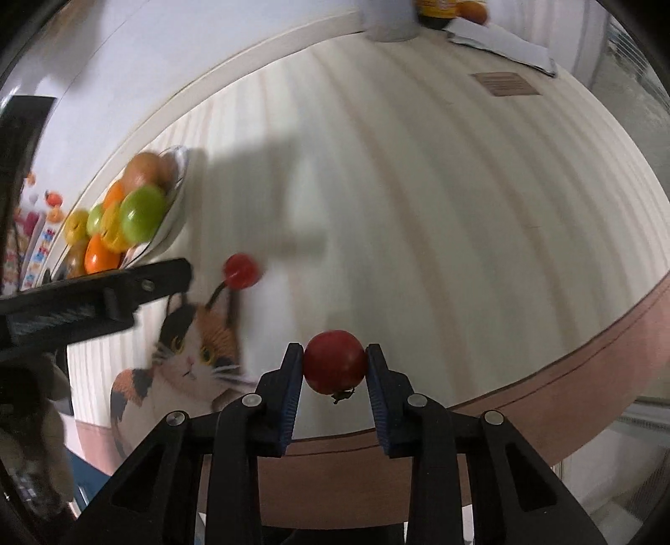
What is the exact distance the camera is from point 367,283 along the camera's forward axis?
0.163m

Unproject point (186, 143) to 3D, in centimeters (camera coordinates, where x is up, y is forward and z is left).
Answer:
(20.3, 28.6, 21.1)

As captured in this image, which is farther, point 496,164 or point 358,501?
point 496,164

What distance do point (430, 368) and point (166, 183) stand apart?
0.301 metres

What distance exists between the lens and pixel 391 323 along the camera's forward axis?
0.153 meters

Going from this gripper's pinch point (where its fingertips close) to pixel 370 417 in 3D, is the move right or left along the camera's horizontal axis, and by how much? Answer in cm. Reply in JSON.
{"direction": "right", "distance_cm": 2.2}

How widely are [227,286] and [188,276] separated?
0.068m

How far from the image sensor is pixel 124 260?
248 mm

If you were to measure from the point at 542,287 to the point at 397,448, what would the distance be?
0.141 metres

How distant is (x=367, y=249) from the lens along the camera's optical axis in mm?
169

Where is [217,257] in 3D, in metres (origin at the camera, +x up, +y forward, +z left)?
(0.024, 0.206, 0.100)

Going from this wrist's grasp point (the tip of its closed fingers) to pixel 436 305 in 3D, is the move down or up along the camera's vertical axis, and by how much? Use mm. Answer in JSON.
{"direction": "up", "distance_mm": 24}

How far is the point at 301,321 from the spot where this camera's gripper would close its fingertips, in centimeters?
4.8

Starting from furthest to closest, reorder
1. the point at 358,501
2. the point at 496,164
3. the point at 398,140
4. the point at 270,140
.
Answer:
1. the point at 270,140
2. the point at 398,140
3. the point at 496,164
4. the point at 358,501

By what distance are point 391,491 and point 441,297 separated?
13.0 cm

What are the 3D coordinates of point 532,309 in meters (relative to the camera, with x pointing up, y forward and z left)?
(-0.015, 0.127, -0.125)

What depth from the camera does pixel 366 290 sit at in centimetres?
16.2

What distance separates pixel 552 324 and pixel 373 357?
125 millimetres

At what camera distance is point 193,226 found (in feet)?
0.743

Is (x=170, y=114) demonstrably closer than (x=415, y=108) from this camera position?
No

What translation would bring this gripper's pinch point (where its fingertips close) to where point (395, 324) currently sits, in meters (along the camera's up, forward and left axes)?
(0.013, 0.022, -0.036)

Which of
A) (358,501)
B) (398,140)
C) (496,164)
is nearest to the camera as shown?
(358,501)

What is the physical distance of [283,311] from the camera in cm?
17.5

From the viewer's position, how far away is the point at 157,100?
281 millimetres

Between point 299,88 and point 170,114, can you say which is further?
point 170,114

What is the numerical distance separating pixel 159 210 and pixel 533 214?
12.24 inches

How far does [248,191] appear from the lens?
0.704ft
